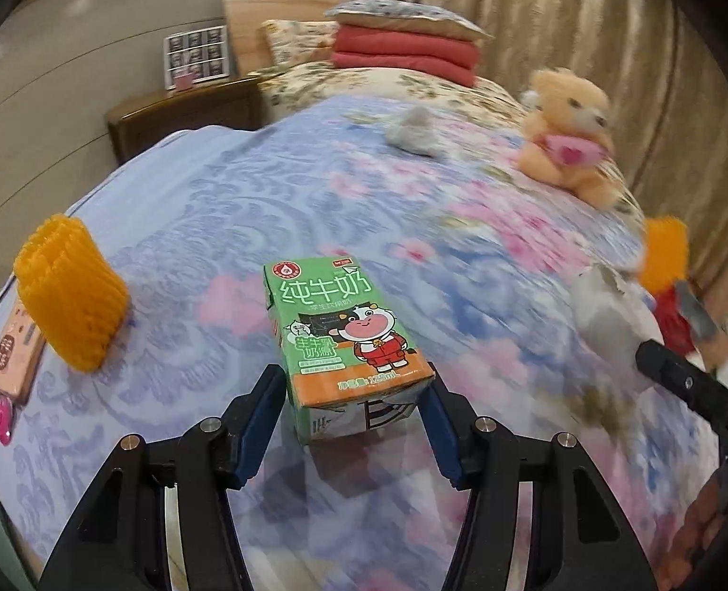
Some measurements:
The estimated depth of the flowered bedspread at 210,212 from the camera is 21 cm.
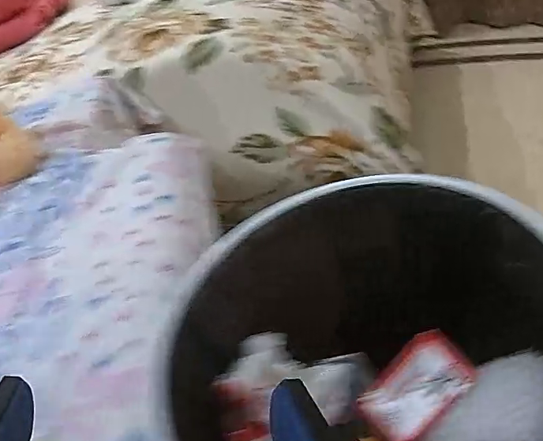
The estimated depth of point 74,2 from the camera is 133 cm.
